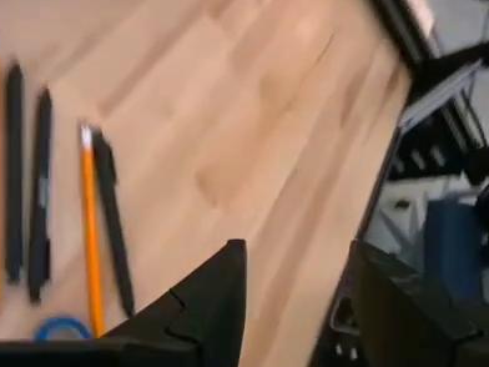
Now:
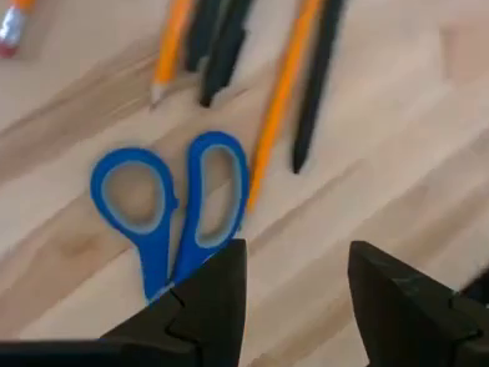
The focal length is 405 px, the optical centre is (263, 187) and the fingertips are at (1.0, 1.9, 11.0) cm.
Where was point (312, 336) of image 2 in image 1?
out of view
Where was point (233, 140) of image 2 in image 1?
[70, 319]
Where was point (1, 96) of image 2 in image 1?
out of view
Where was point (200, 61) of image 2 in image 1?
[20, 273]
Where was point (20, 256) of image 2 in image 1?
out of view
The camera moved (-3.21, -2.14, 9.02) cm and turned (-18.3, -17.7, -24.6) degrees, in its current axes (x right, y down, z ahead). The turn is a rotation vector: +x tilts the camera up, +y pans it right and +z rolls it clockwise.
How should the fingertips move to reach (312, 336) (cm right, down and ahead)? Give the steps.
In image 1: out of view, so can't triangulate
Estimated depth ≈ 31.0 cm
Right of the camera = (x − centre x) × depth ÷ focal length = (312 − 263) × 31.0 ÷ 405 = 3.8 cm
Down from the camera = (y − centre y) × depth ÷ focal length = (336 − 187) × 31.0 ÷ 405 = 11.4 cm
From the fingertips = (right, down, depth) − fingertips = (3.8, 11.4, 31.0) − (1.0, 1.9, 11.0) = (2.8, 9.5, 20.0) cm
Would the fingertips close on that exact spot? no
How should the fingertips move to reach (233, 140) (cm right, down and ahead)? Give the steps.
In image 1: (70, 319)
Lens distortion: small, but the parallax is too slight for a reliable depth
Estimated depth ≈ 21.8 cm
Right of the camera = (x − centre x) × depth ÷ focal length = (233 − 263) × 21.8 ÷ 405 = -1.6 cm
Down from the camera = (y − centre y) × depth ÷ focal length = (140 − 187) × 21.8 ÷ 405 = -2.5 cm
From the fingertips = (right, down, depth) − fingertips = (-1.6, -2.5, 21.8) − (1.0, 1.9, 11.0) = (-2.6, -4.4, 10.8) cm
Would the fingertips close on that exact spot? no
